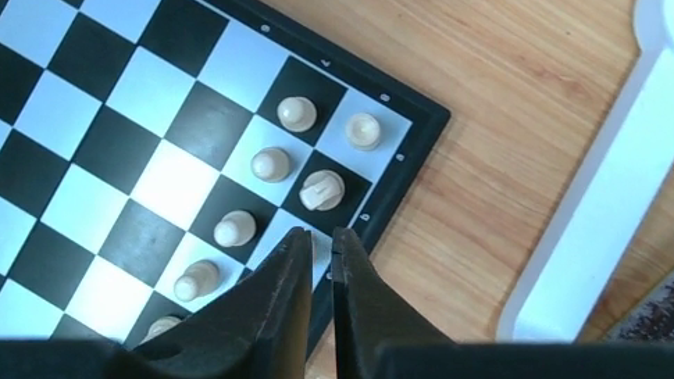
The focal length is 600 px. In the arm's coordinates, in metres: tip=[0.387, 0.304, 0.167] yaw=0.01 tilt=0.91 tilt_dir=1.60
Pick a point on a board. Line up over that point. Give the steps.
Board: pixel (24, 190)
Where the gripper would land: (339, 221)
Error right in the picture ≈ -0.149 m
Error up in the picture ≈ 0.014 m
Picture right, in the arm's axes = (cos(yaw), sin(yaw)) = (cos(0.01), sin(0.01)) = (1.000, 0.010)
Picture up, in the arm's axes = (-sin(yaw), cos(yaw)) = (-0.010, 1.000)
Move = error right * picture right + error up * picture up = -0.149 * (1.000, 0.010) + 0.014 * (-0.010, 1.000) = (-0.149, 0.013) m
Target = tip + move = (0.387, 0.304) + (-0.149, 0.013) = (0.238, 0.317) m
Distance to move = sqrt((-0.149)^2 + 0.013^2) = 0.150 m
Already lined up (within 0.02 m)? 0.150 >= 0.02, so no
